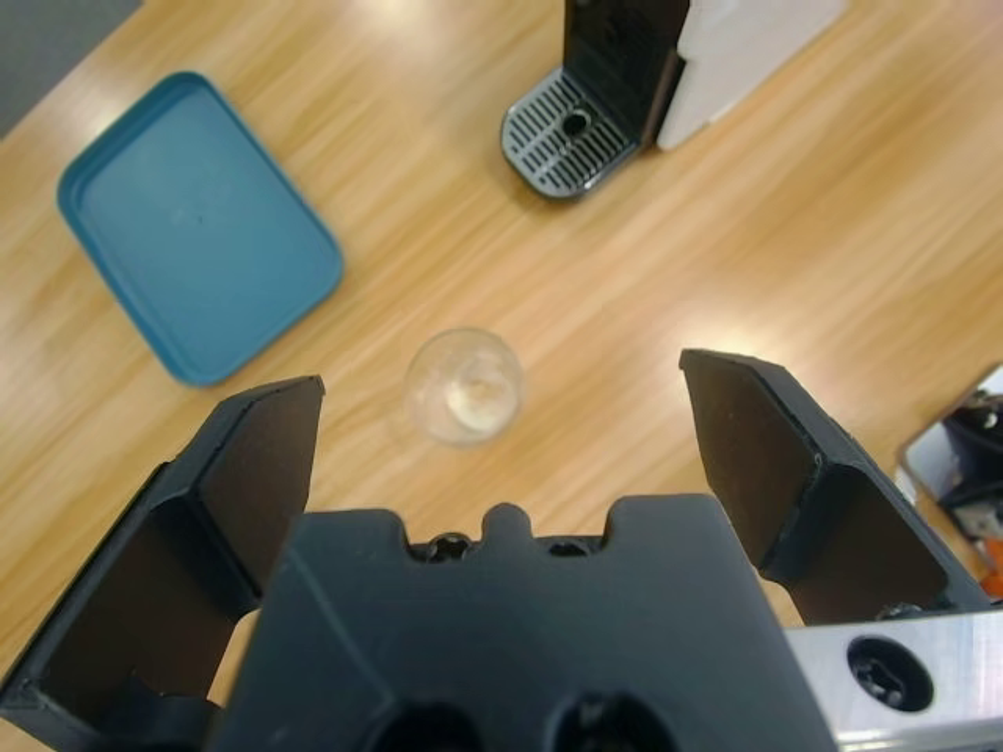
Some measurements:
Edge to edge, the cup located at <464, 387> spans 3.6 inches.
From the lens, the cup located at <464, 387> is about 14.0 inches away.
